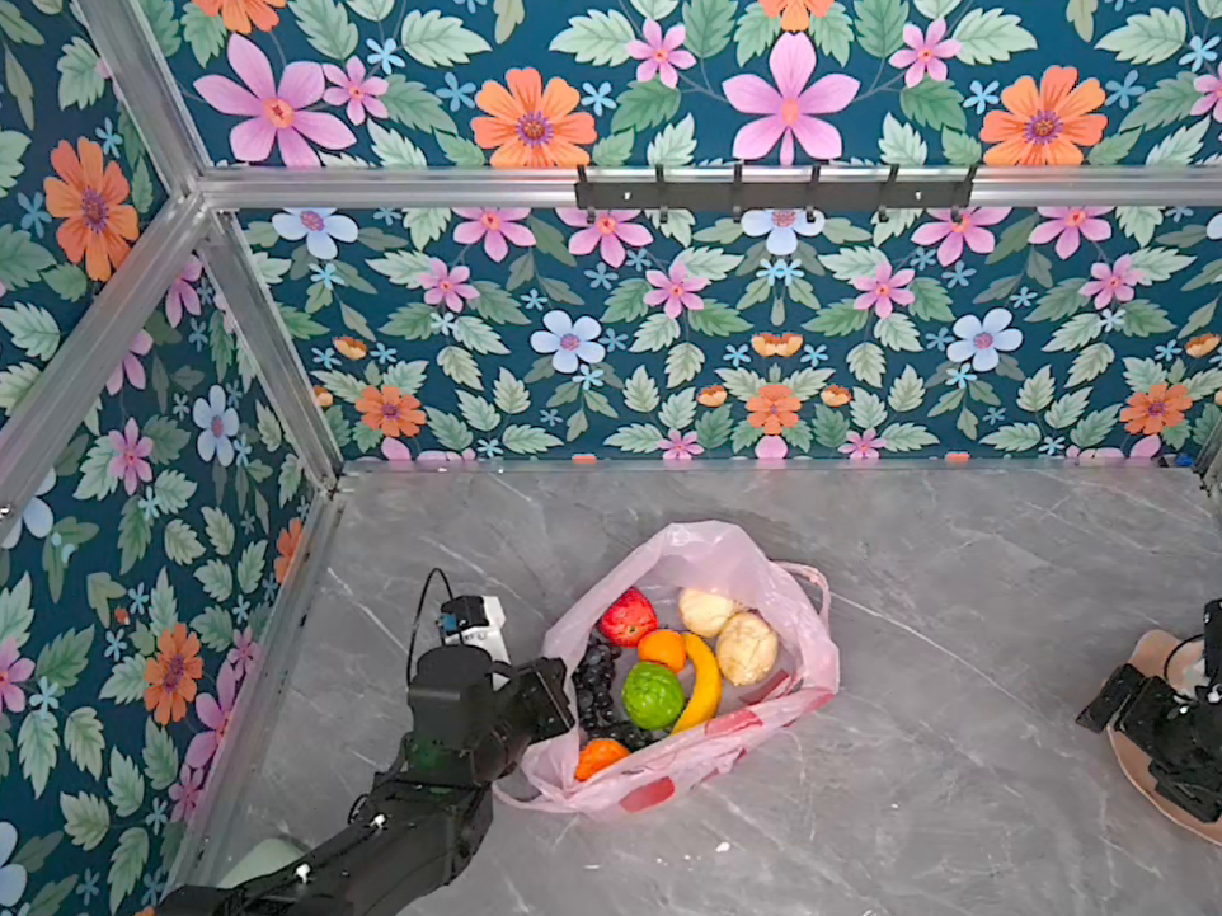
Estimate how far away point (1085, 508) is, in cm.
119.4
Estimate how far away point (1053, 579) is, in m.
1.12
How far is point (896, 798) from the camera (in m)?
0.94
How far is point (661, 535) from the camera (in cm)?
97.4
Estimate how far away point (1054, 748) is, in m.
0.98
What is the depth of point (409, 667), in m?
0.69
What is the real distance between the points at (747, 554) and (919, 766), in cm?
28.2
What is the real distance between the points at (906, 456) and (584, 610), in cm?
54.5
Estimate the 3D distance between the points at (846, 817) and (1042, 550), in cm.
43.5
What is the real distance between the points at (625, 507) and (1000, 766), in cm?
54.7
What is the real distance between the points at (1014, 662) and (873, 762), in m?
0.21
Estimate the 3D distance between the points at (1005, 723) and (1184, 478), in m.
0.48
